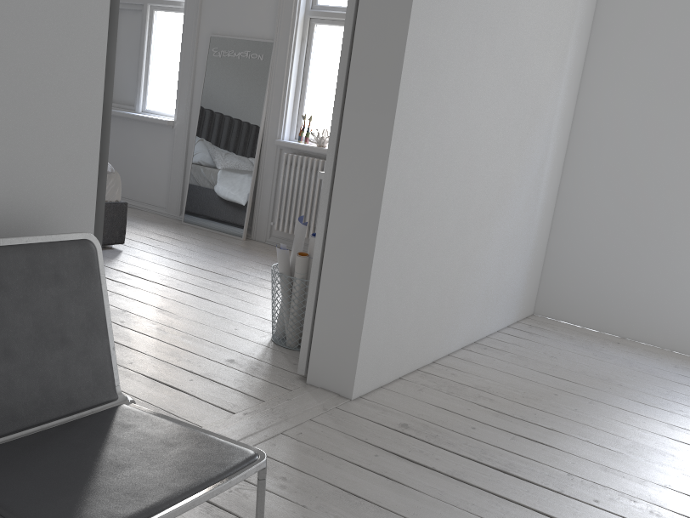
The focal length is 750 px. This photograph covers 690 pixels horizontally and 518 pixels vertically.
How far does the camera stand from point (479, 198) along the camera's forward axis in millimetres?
3676

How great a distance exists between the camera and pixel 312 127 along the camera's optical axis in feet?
18.8

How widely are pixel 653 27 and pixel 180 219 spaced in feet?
12.9

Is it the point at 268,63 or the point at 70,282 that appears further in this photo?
the point at 268,63

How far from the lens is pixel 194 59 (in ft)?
20.5

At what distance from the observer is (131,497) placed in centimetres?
123

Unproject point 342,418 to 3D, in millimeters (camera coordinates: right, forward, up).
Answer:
(-8, 2816, -597)

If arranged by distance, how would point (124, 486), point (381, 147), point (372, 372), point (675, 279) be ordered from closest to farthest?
point (124, 486) < point (381, 147) < point (372, 372) < point (675, 279)

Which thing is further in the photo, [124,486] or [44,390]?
[44,390]

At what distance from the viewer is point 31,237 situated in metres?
1.46

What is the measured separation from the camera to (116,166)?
688 centimetres

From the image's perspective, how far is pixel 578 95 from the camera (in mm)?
4661

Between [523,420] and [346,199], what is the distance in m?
1.15

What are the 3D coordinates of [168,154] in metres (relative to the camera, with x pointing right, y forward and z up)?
(-1.52, 6.52, 0.90)

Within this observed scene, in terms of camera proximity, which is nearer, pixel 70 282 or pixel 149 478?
pixel 149 478

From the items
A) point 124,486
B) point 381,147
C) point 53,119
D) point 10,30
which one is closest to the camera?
point 124,486

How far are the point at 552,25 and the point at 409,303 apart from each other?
1799mm

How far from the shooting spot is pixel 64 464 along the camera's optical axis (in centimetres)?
131

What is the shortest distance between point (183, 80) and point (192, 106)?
0.23 metres

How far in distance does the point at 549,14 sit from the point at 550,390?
6.33ft

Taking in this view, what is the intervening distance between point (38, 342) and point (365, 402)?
1.73 m

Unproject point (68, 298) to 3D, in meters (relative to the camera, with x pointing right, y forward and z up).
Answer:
(-0.56, 1.52, -0.08)

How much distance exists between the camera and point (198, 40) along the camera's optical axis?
6228 mm
